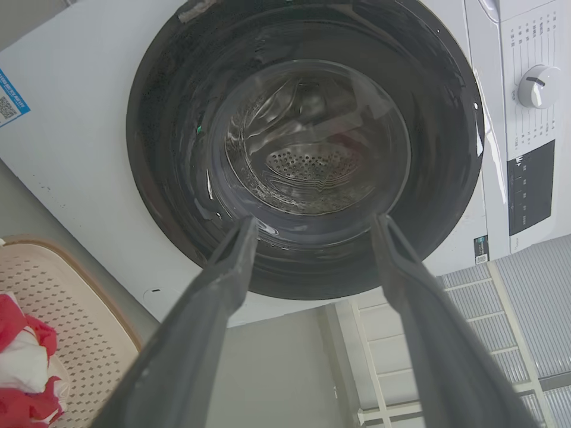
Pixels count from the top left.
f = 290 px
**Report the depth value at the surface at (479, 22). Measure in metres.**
0.320

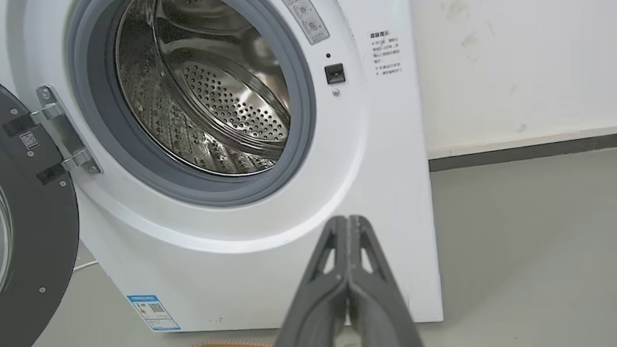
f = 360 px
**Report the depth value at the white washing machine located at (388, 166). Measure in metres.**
0.479

